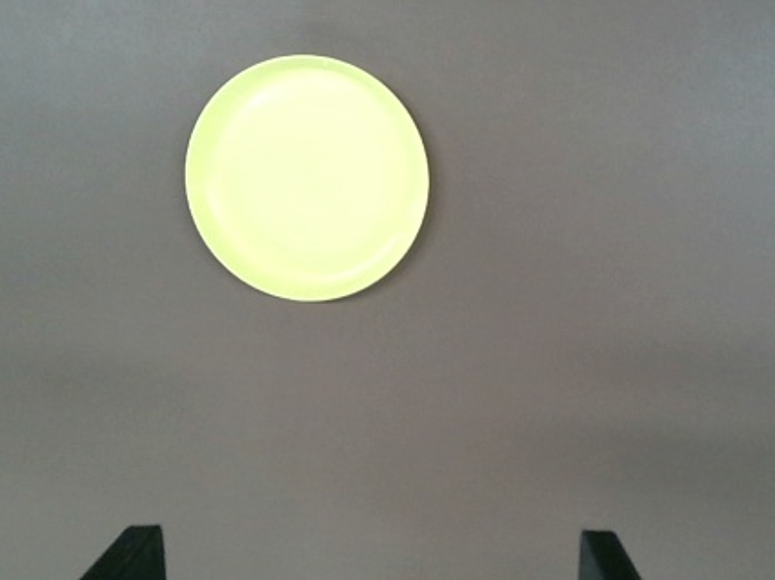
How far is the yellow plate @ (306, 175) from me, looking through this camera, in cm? 54.3 cm.
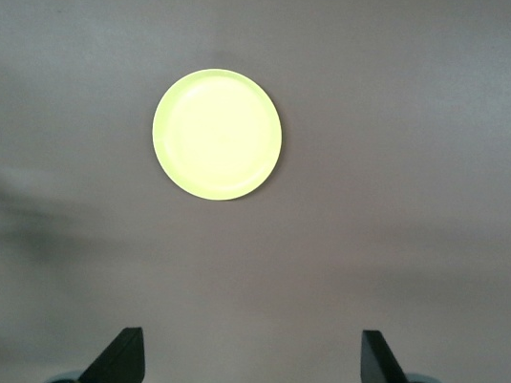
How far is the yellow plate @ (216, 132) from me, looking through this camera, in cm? 53.7 cm.
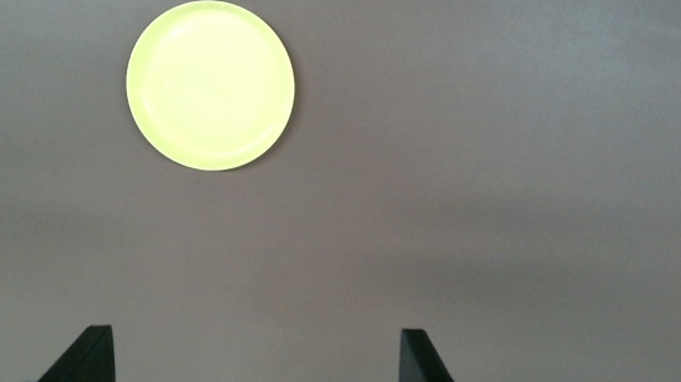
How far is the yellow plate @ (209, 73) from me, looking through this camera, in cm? 54.1 cm.
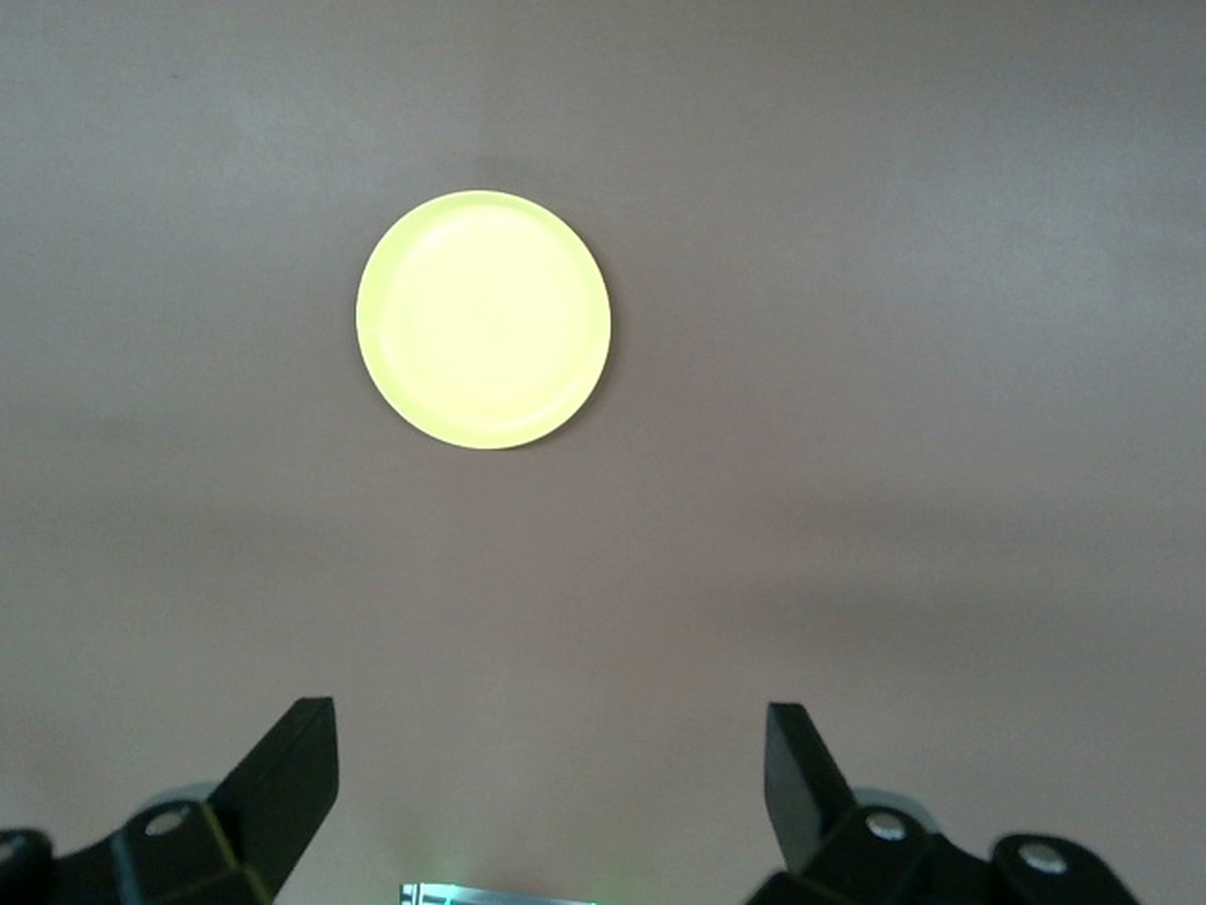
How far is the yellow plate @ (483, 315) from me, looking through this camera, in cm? 53.9 cm.
